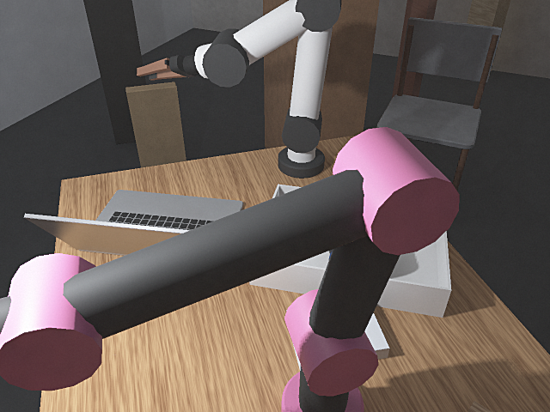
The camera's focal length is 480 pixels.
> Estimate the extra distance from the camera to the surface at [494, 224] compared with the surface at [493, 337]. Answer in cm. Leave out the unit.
151.5
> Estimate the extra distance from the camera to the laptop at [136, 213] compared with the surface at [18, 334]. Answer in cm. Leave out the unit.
71.1
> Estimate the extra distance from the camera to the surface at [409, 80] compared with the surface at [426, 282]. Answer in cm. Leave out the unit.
178.4
